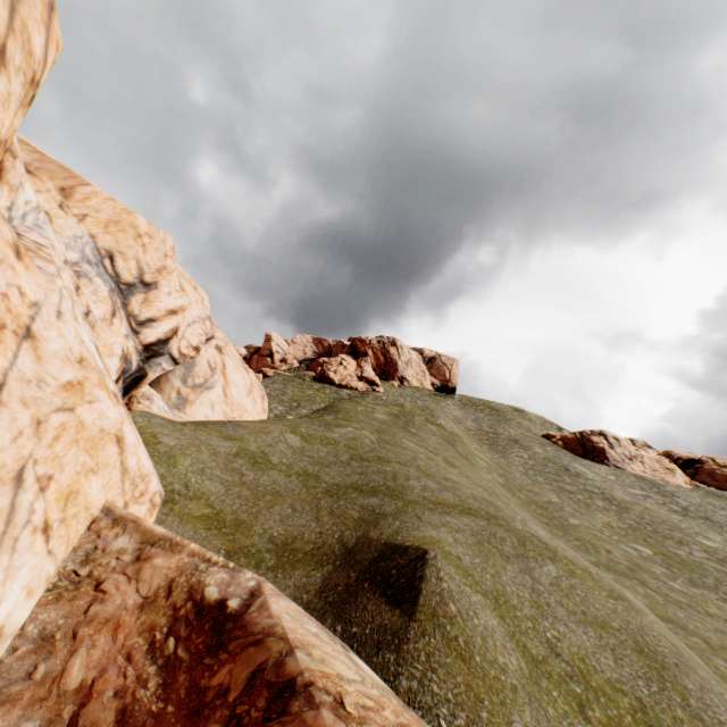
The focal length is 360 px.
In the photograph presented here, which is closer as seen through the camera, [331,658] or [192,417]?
[331,658]

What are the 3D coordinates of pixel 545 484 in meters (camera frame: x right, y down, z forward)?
(14.99, 9.95, 29.89)

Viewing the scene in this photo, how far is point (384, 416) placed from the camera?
27.5 m

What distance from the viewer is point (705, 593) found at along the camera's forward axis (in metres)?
16.4

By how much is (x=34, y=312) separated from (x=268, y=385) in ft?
165

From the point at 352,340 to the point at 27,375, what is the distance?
7107 cm

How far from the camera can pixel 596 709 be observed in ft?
18.0

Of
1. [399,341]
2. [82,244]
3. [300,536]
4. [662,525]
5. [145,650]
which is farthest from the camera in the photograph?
[399,341]

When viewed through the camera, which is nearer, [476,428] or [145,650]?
[145,650]

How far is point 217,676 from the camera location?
4.21 meters

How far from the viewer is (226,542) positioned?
8.27 metres

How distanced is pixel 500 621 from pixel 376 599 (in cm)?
223

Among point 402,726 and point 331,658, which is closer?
point 402,726

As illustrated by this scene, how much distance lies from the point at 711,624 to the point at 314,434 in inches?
659

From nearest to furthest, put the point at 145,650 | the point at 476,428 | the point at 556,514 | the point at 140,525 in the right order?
the point at 145,650
the point at 140,525
the point at 556,514
the point at 476,428

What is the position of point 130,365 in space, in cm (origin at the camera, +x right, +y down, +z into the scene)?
(-730, 5, 1138)

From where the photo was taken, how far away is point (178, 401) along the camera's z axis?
16.3 meters

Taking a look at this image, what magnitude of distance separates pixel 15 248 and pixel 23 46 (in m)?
2.45

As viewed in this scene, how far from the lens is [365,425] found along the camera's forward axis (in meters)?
20.6

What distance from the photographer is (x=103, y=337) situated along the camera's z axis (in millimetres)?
10008

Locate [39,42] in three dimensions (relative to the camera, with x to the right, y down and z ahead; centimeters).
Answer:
(-361, -357, 405)

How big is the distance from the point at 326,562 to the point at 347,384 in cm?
5573

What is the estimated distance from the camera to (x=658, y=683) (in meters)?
6.29
